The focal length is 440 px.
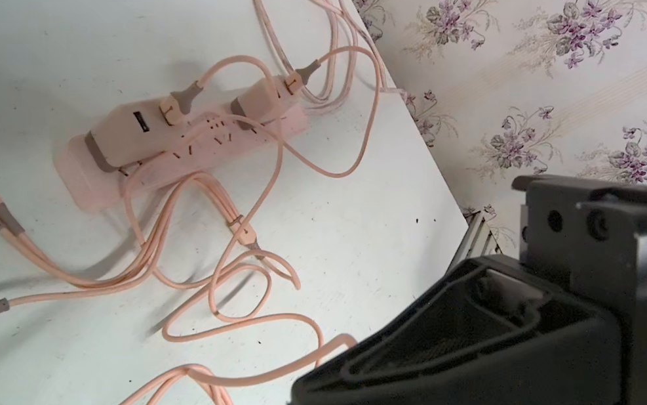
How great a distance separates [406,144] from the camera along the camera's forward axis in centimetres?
68.4

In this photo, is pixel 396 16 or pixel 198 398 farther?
pixel 396 16

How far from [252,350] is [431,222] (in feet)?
1.219

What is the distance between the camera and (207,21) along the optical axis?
46.4 centimetres

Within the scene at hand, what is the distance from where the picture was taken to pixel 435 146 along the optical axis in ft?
2.674

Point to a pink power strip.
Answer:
(178, 141)

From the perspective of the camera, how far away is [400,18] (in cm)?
76.0

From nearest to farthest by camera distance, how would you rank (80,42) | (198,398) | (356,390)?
1. (356,390)
2. (198,398)
3. (80,42)

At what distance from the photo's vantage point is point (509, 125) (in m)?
0.731

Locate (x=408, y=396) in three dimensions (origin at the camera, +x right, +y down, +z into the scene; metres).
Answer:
(0.021, 0.044, 0.105)

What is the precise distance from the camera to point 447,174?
0.825m

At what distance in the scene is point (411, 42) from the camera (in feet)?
2.508

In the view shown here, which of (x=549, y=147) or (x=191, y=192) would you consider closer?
(x=191, y=192)

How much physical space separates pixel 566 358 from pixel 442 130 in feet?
2.412

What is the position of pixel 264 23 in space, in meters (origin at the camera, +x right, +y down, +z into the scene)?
(-0.062, -0.192, 0.525)

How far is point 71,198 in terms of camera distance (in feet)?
1.053

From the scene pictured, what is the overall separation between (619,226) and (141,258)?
0.966 ft

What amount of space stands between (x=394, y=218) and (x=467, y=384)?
49.3 centimetres
